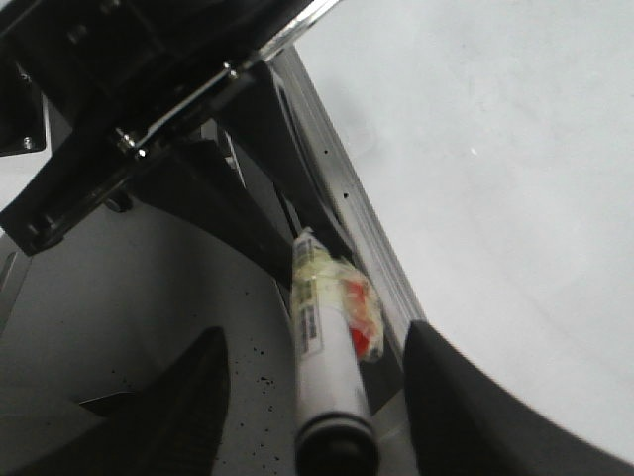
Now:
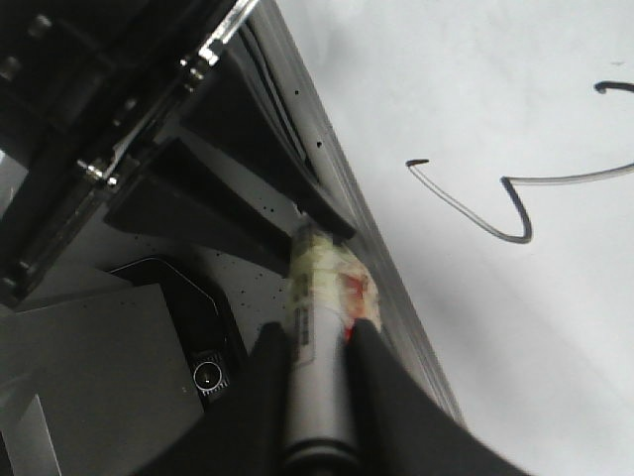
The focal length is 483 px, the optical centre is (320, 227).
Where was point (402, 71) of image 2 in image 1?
[430, 124]
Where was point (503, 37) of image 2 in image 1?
[526, 85]
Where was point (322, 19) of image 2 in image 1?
[355, 91]
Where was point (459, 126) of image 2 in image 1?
[488, 164]
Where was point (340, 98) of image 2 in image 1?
[368, 154]
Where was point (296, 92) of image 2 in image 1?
[325, 152]
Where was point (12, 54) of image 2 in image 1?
moved
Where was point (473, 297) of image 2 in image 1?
[511, 335]
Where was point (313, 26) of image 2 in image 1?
[346, 98]
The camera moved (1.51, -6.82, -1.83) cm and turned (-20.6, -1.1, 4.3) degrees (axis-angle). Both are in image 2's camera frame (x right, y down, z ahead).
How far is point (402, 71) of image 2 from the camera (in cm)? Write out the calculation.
Match in image 1: (430, 124)
Lens distortion: small
Corrected for the turn = (430, 124) rotated by (20.6, 1.1, -4.3) degrees = (442, -94)
Disparity in y = -94 - 71 = -165 px
Pixels from centre = -94 - 227 = -321 px
Depth = (focal length * move down - pixels from centre * move ahead) / disparity = (483 * (-6.82) - (-321) * (-1.83)) / (-165) = (-3294.06 - 587.43) / (-165) = -3881.49 / (-165) = 23.5 cm
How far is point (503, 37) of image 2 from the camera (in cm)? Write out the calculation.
Match in image 1: (526, 85)
Lens distortion: small
Corrected for the turn = (526, 85) rotated by (20.6, 1.1, -4.3) degrees = (561, -160)
Disparity in y = -160 - 37 = -197 px
Pixels from centre = -160 - 227 = -387 px
Depth = (focal length * move down - pixels from centre * move ahead) / disparity = (483 * (-6.82) - (-387) * (-1.83)) / (-197) = (-3294.06 - 708.21) / (-197) = -4002.27 / (-197) = 20.3 cm
